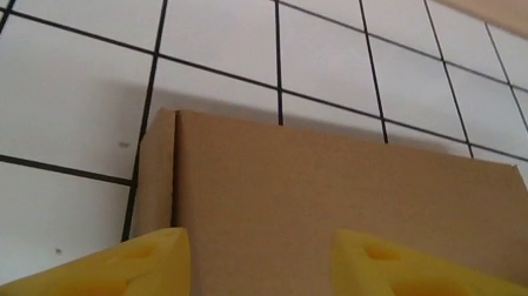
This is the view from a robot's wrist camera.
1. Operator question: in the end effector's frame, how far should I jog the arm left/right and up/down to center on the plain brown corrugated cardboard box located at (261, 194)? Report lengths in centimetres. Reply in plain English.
Aligning the claw with the plain brown corrugated cardboard box located at (261, 194) in the tool frame takes 0.2cm to the right and 8.8cm down.
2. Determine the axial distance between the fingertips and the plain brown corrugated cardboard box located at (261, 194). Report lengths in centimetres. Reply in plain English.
Counting only the direction the gripper points, the plain brown corrugated cardboard box is ahead of the jaw tips by 12.3cm.
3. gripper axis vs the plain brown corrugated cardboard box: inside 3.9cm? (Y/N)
N.
